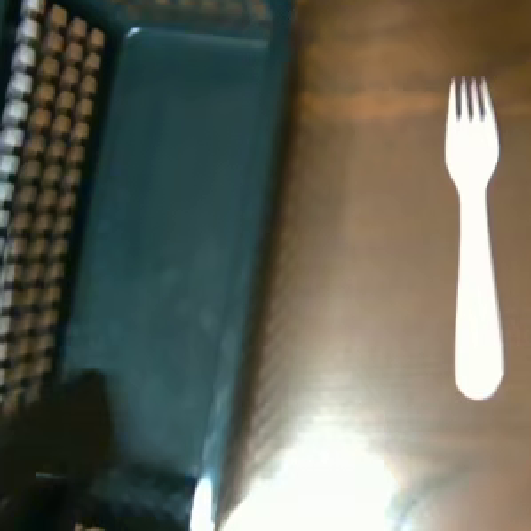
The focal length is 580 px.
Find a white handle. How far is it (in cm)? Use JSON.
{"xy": [480, 356], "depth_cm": 29.0}
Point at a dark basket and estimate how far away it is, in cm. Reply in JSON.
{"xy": [103, 256], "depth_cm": 31.1}
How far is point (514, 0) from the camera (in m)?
0.297
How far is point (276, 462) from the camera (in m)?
0.298
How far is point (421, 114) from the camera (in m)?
0.299
